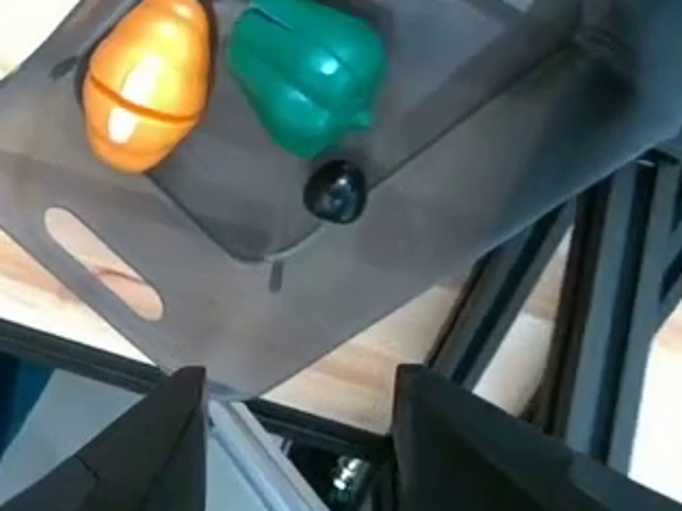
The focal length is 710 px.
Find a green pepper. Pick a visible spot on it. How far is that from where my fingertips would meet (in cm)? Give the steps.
Where the fingertips would meet: at (312, 393), depth ≈ 10.9 cm
Green pepper: at (304, 55), depth ≈ 23.1 cm
Forward = object depth - fingertip depth = 23.1 - 10.9 = 12.2 cm
Right of the fingertips ≈ 0.9 cm
Down from the fingertips ≈ -9.0 cm
Straight-line distance = √(forward² + right² + down²) = √(12.2² + 0.9² + (-9.0)²) = 15.2 cm
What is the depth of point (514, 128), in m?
0.274
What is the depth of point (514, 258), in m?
0.291
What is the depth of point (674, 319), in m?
0.306
